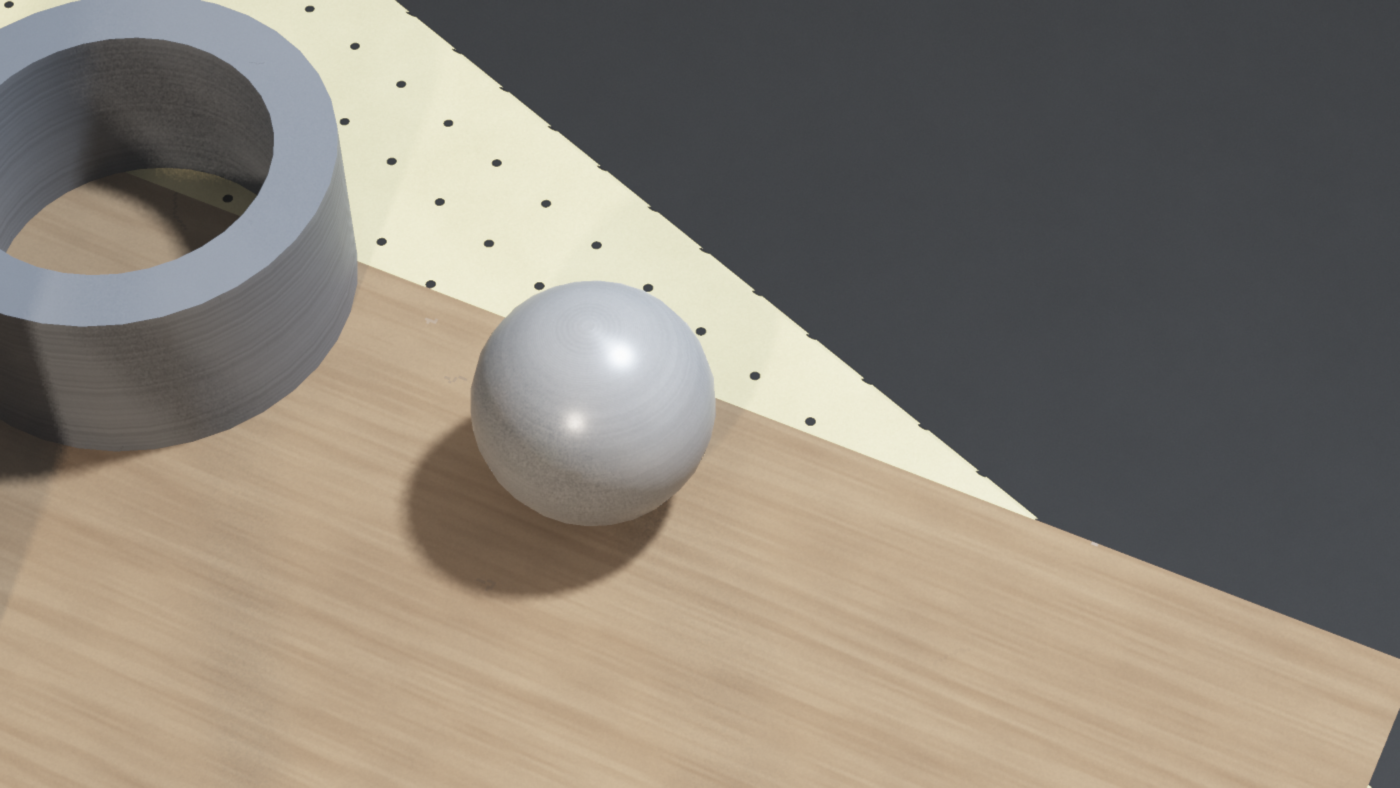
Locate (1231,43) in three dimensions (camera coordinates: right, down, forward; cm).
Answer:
(35.9, -23.7, 204.8)

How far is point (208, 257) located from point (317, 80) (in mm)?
60

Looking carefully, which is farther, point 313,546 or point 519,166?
point 519,166

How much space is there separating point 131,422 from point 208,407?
0.72 inches

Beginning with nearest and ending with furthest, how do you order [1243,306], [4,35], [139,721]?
[139,721] → [4,35] → [1243,306]

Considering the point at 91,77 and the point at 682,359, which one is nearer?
the point at 682,359

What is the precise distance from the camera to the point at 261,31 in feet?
2.451

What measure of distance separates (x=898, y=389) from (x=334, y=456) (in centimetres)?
116.4

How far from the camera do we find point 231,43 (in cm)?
74.5

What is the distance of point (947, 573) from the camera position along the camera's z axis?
0.705 metres

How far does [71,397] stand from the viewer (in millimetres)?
713

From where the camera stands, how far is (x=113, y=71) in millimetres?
755

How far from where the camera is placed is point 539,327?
681 millimetres

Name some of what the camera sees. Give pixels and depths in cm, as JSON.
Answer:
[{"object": "ball", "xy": [592, 403], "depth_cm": 67.2}]

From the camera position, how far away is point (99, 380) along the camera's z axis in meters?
0.707

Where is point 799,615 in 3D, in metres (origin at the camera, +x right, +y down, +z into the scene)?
(0.023, 0.051, 0.698)

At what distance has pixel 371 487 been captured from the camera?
72.2 cm

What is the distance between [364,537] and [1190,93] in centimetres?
138.9
